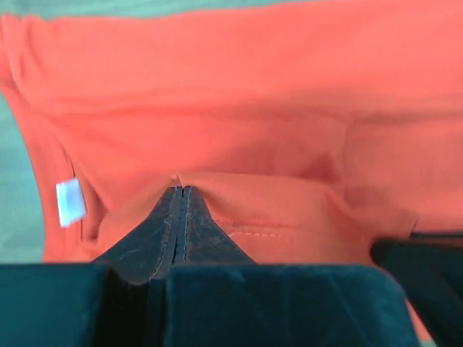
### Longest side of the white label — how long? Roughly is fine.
28 millimetres.

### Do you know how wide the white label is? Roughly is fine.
17 millimetres.

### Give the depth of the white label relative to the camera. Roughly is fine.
255 millimetres.

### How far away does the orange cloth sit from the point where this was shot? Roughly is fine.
264 millimetres.

